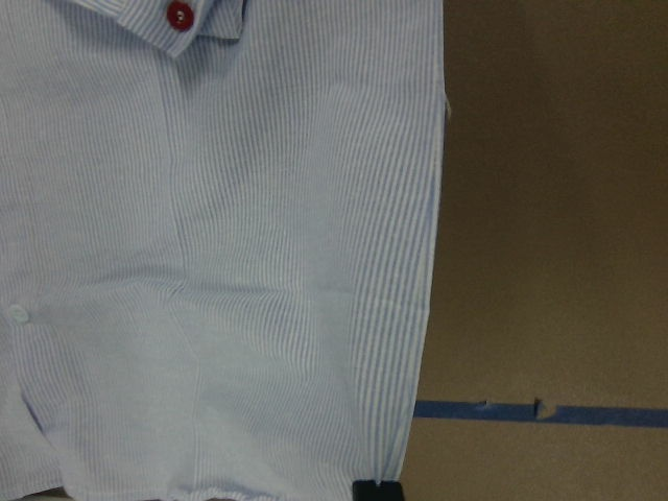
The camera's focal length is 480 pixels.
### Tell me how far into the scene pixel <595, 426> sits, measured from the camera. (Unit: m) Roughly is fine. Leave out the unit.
0.24

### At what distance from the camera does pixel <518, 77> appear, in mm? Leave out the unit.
218

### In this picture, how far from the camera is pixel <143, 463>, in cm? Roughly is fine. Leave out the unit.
26

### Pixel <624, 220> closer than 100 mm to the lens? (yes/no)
No

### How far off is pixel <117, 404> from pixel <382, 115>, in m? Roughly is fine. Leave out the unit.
0.21

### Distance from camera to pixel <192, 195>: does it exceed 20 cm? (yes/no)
Yes

